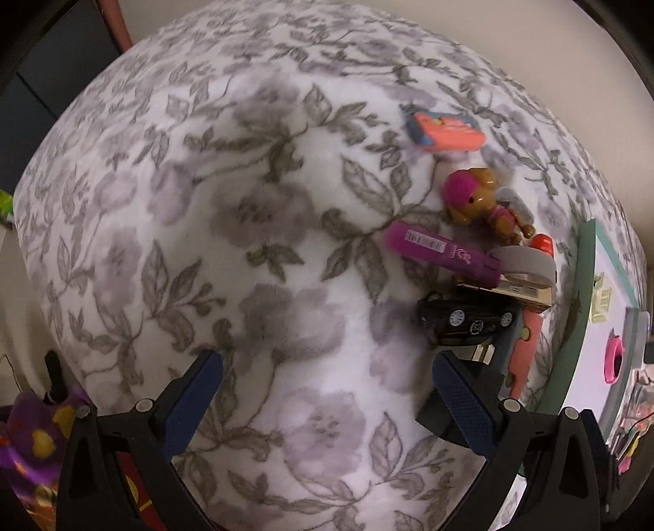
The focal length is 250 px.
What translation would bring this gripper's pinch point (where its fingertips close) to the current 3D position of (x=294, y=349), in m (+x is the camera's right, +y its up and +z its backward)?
(-0.019, -0.008, -0.019)

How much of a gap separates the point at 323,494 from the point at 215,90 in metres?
0.367

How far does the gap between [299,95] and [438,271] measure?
7.61 inches

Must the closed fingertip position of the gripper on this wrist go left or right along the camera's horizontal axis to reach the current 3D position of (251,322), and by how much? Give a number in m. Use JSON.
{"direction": "left", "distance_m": 0.046}

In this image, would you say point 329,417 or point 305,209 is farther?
point 305,209

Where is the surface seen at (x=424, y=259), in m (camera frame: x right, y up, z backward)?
(0.063, 0.014, -0.151)

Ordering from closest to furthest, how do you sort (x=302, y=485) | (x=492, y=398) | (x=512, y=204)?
1. (x=492, y=398)
2. (x=302, y=485)
3. (x=512, y=204)

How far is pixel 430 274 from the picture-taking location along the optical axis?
0.163 m

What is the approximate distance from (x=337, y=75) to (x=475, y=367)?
28.3cm

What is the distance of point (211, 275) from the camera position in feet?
0.506

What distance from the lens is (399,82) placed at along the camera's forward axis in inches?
7.80

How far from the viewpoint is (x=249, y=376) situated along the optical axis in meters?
0.145

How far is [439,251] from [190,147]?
8.33 inches

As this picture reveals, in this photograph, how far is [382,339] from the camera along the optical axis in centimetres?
15.4

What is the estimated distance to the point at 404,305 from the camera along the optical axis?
0.519 ft

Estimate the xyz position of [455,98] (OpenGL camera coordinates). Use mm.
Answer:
(147, 206, -199)

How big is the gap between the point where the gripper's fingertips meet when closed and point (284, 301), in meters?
0.041

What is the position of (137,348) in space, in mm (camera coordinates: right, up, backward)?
(-139, -50, -142)

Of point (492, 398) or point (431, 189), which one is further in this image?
point (431, 189)

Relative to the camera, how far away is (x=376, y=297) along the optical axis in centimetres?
15.8

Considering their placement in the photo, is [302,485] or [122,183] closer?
[302,485]

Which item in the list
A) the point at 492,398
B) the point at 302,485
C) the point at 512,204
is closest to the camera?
the point at 492,398

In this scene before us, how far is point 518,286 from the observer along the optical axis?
0.133 meters

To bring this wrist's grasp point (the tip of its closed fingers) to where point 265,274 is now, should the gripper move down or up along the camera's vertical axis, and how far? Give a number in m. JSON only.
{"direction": "up", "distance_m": 0.038}

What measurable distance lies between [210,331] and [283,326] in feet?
0.162

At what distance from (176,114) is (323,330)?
24.9 centimetres

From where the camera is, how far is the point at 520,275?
0.442ft
